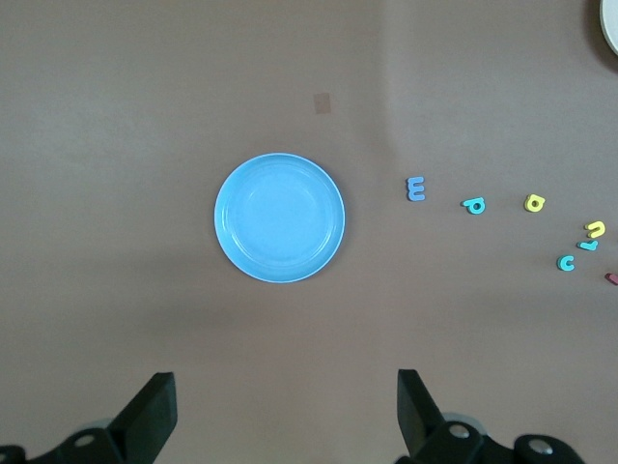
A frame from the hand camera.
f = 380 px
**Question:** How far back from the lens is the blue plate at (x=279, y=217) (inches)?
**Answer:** Approximately 23.1 inches.

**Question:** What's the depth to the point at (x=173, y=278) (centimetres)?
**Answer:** Approximately 60.7 centimetres.

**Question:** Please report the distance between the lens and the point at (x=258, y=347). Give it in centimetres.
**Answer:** Approximately 62.2 centimetres.

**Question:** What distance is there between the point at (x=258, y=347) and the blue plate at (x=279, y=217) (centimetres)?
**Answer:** Approximately 22.1 centimetres.

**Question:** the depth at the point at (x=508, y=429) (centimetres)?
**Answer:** Approximately 64.2 centimetres.

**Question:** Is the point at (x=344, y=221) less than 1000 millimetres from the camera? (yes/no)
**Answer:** Yes.

